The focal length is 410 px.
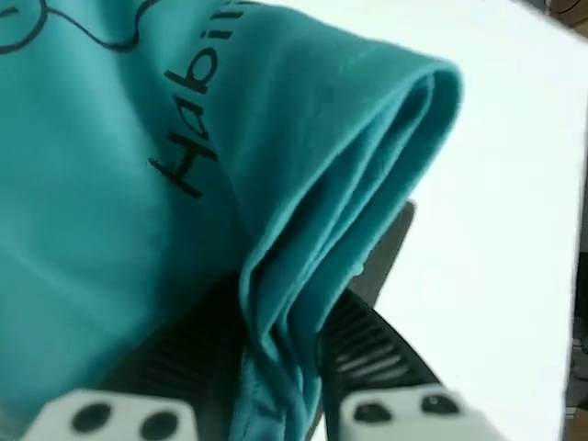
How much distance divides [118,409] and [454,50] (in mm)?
320

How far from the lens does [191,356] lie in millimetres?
92

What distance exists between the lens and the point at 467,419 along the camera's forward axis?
73mm

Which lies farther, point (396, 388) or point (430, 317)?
point (430, 317)

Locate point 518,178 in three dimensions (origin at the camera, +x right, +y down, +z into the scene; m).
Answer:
(0.172, -0.034, 0.333)

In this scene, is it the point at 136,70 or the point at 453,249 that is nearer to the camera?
the point at 136,70

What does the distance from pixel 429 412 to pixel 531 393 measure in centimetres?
31.7

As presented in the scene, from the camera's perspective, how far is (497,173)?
324mm

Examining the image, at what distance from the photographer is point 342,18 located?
0.272 m

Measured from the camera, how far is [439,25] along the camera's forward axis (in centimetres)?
30.7

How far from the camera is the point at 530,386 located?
33.1 cm

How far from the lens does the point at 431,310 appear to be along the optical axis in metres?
0.295

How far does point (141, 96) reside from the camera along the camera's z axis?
0.470ft

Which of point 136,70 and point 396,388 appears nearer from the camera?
point 396,388

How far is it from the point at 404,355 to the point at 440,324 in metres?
0.224

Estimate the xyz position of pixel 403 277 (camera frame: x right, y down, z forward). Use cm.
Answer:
(6.9, 3.9, 28.6)

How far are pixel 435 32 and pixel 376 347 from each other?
0.281m
